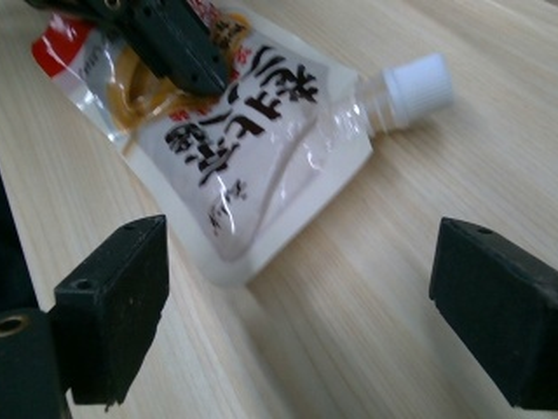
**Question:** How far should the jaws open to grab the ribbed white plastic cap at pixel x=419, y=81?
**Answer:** 1.9 cm

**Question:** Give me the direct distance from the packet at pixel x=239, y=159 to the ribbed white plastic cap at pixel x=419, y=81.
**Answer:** My estimate is 6.3 cm.

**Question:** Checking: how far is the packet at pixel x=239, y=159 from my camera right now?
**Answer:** Its depth is about 12.6 cm.

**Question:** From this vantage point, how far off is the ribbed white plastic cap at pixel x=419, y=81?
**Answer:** It's 12.1 cm away.

